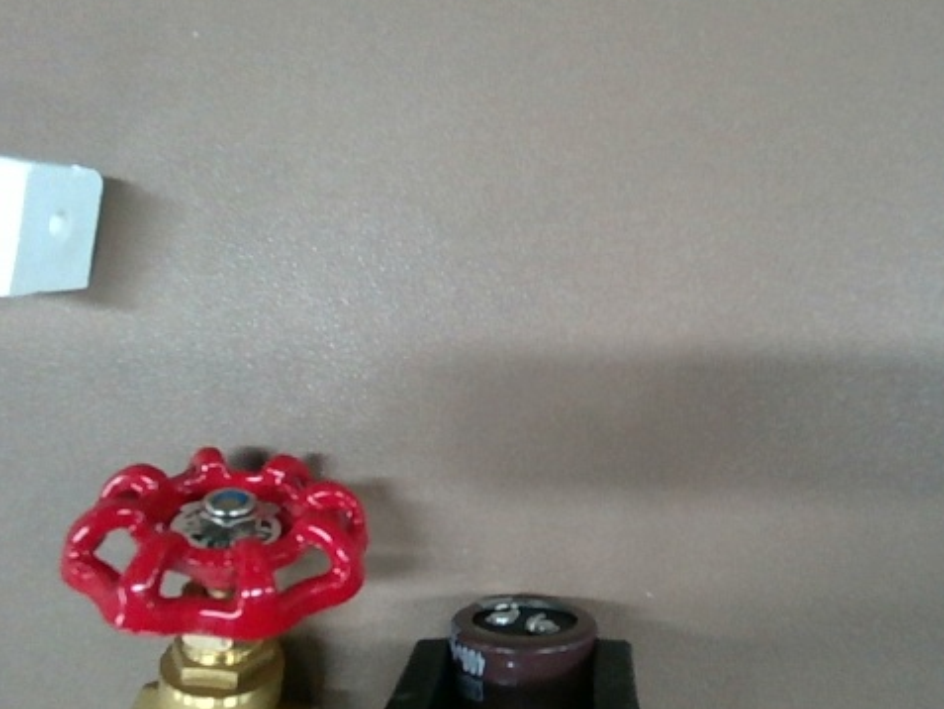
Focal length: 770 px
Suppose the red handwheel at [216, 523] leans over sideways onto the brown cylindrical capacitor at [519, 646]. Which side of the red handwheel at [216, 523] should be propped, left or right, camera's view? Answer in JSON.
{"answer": "right"}
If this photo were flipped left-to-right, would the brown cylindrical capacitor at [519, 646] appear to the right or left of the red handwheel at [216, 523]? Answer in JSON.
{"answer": "left"}
